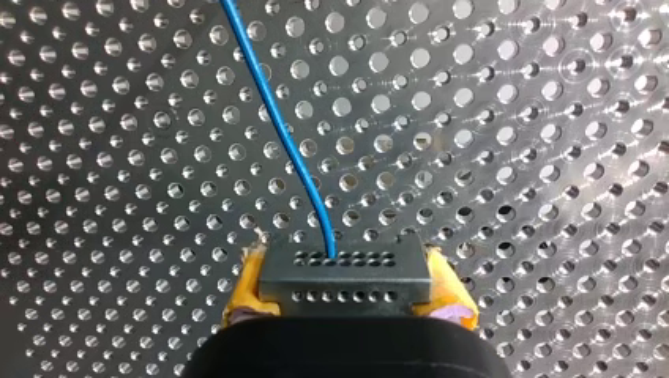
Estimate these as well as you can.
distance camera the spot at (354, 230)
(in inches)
Close to 10.3 in.
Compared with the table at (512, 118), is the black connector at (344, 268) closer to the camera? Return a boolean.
true
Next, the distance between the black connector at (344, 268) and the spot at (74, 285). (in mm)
It's about 257 mm.
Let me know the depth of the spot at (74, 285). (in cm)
Roughly 30.7 cm.
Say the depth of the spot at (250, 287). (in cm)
That's 12.1 cm.
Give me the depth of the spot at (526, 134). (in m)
Estimated at 0.232 m.
